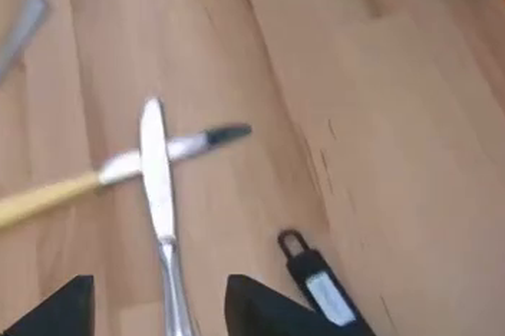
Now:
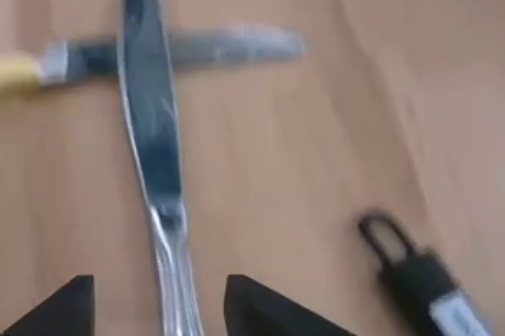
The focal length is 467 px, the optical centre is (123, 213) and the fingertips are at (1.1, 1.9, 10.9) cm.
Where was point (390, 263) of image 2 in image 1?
[291, 258]
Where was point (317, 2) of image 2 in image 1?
[264, 95]
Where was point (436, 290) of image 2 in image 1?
[311, 272]
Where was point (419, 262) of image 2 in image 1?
[308, 256]
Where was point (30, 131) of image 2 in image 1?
[100, 210]
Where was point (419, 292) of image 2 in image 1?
[301, 273]
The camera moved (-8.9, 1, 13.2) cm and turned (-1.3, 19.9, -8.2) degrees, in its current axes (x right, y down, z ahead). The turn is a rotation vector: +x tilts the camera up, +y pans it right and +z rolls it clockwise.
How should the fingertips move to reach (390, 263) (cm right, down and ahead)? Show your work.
Match in image 1: (291, 258)
Lens distortion: small
Corrected for the turn = (291, 258) rotated by (1.3, -19.9, 8.2) degrees = (116, 256)
Parallax in x = 116 - 390 = -274 px
Pixels from centre = 116 - 123 = -7 px
Depth = (focal length × move right - pixels from centre × move ahead) / parallax = (467 × (-8.9) - (-7) × 13.2) / (-274) = (-4156.3 - (-92.4)) / (-274) = -4063.9 / (-274) = 14.8 cm
Right of the camera = (x - centre x) × depth / focal length = (390 - 123) × 14.8 / 467 = 8.5 cm
Down from the camera = (y - centre y) × depth / focal length = (263 - 213) × 14.8 / 467 = 1.6 cm
From the fingertips = (right, down, depth) - fingertips = (8.5, 1.6, 14.8) - (1.1, 1.9, 10.9) = (7.4, -0.3, 3.9) cm
Between the fingers? no
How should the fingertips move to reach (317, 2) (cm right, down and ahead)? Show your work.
Match in image 1: (264, 95)
Lens distortion: small
Corrected for the turn = (264, 95) rotated by (1.3, -19.9, 8.2) degrees = (114, 99)
Parallax in x = 114 - 317 = -203 px
Pixels from centre = 114 - 123 = -9 px
Depth = (focal length × move right - pixels from centre × move ahead) / parallax = (467 × (-8.9) - (-9) × 13.2) / (-203) = (-4156.3 - (-118.8)) / (-203) = -4037.5 / (-203) = 19.9 cm
Right of the camera ≈ 8.4 cm
Down from the camera ≈ -9.1 cm
From the fingertips = (right, down, depth) - fingertips = (8.4, -9.1, 19.9) - (1.1, 1.9, 10.9) = (7.3, -11.0, 9.0) cm
Between the fingers? no
